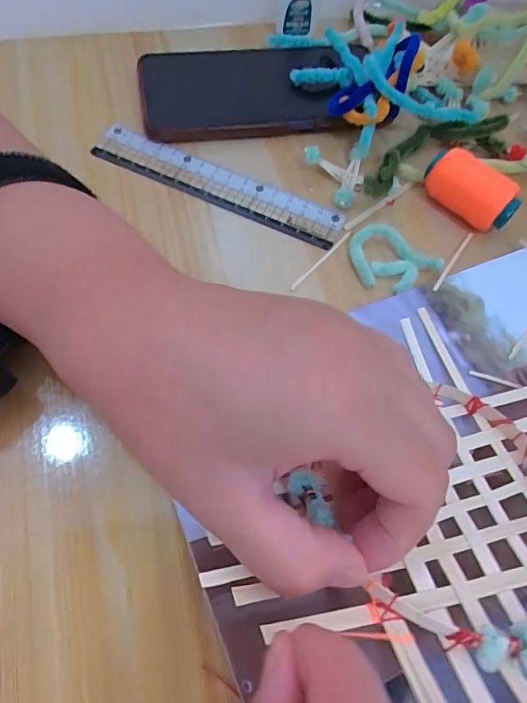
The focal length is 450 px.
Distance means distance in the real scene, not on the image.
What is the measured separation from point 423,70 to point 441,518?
31.6cm

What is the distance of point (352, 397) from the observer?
0.407ft

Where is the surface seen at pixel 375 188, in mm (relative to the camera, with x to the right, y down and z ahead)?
(62, -91, 251)

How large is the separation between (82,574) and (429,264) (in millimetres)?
224

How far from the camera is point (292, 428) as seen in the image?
123 mm

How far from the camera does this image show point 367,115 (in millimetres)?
276

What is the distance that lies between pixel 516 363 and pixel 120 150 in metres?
0.256

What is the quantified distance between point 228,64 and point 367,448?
317 millimetres

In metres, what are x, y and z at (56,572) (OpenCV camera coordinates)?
(-0.081, 0.087, 0.180)

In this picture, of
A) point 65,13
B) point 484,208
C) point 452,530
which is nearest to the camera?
point 452,530

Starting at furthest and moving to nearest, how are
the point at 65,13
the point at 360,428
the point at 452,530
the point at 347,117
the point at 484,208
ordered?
1. the point at 65,13
2. the point at 347,117
3. the point at 484,208
4. the point at 452,530
5. the point at 360,428

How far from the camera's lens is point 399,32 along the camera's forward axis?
0.310 meters

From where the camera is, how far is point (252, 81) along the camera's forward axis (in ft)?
1.147

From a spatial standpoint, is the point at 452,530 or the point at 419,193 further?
the point at 419,193

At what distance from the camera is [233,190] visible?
0.274 metres

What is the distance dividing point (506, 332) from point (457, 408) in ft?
0.191

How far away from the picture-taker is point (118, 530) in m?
0.185

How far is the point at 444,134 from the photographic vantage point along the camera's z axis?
0.295 metres

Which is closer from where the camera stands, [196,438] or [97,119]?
[196,438]

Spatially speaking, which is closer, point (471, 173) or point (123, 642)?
point (123, 642)

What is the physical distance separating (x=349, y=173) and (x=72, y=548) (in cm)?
24.9

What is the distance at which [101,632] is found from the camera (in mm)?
173

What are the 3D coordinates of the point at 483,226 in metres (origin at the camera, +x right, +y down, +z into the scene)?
(0.128, -0.073, 0.263)
